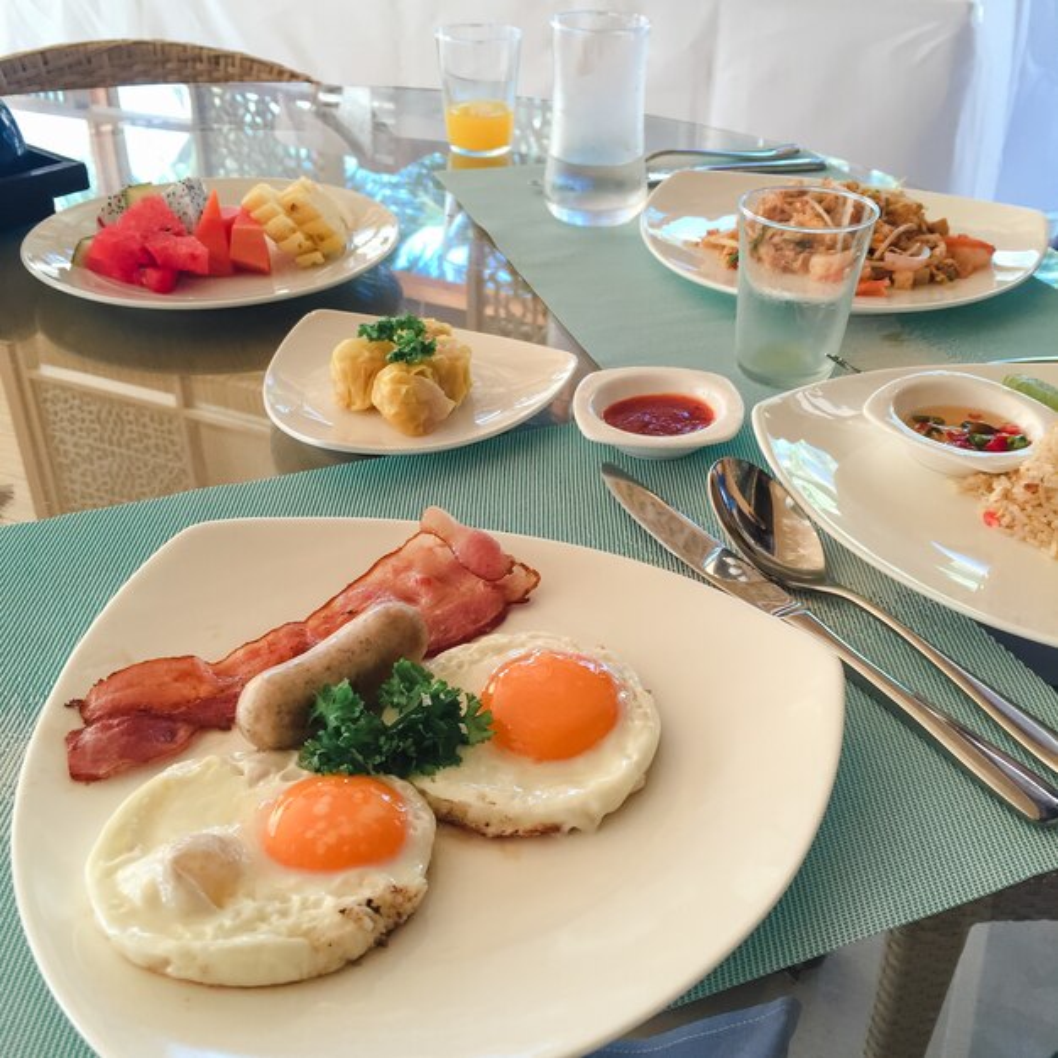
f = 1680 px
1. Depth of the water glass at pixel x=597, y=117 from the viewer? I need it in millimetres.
roughly 998 mm
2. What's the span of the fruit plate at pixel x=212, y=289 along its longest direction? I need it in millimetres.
roughly 205 mm
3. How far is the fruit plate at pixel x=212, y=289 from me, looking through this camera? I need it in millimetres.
roughly 912 mm
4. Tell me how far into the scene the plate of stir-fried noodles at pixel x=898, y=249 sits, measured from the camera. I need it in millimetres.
roughly 955 mm
